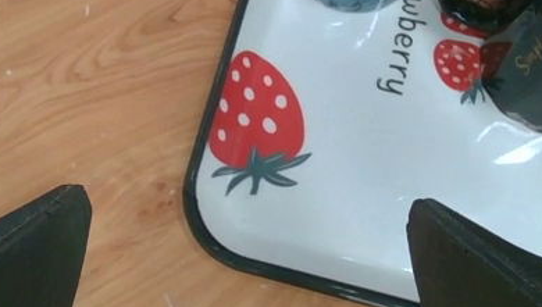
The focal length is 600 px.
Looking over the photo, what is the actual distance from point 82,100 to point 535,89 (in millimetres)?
264

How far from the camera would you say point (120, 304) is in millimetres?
344

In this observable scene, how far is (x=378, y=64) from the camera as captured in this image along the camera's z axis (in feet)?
1.216

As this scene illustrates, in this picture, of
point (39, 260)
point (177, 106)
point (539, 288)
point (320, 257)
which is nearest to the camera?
point (539, 288)

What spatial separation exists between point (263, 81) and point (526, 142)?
0.522 ft

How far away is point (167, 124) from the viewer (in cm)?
36.8

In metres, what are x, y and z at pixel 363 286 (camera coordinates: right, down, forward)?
(0.050, 0.073, 0.336)

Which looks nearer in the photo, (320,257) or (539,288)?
(539,288)

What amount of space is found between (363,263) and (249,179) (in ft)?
0.263

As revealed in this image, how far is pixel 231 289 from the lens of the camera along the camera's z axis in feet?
1.132

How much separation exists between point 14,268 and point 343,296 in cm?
24.3

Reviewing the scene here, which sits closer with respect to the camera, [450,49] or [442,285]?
[442,285]

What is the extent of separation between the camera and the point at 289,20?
378mm

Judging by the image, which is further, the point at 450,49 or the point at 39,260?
the point at 450,49

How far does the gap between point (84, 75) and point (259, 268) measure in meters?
0.166

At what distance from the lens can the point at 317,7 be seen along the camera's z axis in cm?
37.9

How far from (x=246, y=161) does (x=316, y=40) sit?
0.088m

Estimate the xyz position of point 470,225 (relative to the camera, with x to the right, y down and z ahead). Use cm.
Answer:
(3.9, 1.4, 12.1)

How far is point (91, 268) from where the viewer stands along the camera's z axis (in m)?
0.349

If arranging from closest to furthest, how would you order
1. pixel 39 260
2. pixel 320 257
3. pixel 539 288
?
1. pixel 539 288
2. pixel 39 260
3. pixel 320 257

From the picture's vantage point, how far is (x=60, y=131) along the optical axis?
36.8 cm

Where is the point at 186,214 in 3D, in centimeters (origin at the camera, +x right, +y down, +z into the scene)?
(-4.7, 3.4, 33.8)

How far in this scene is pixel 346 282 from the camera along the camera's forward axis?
1.104 feet
